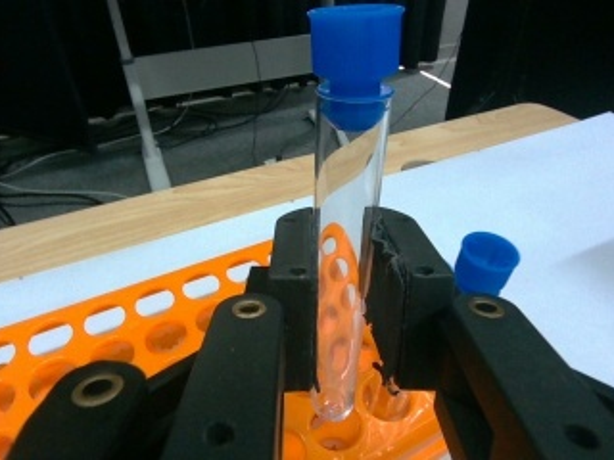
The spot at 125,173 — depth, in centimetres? 159.3 cm
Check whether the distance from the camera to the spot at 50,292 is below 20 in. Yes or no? yes
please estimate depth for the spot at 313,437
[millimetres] 146 mm
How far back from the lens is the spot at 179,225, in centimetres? 34.8 cm
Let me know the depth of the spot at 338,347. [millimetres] 93 mm
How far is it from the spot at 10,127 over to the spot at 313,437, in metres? 1.887 m
